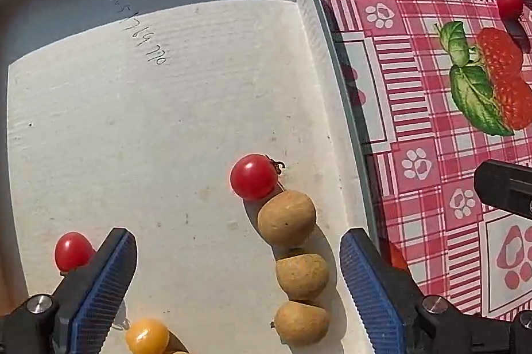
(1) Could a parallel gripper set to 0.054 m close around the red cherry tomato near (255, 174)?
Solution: Yes
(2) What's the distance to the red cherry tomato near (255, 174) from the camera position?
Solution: 6.5 in
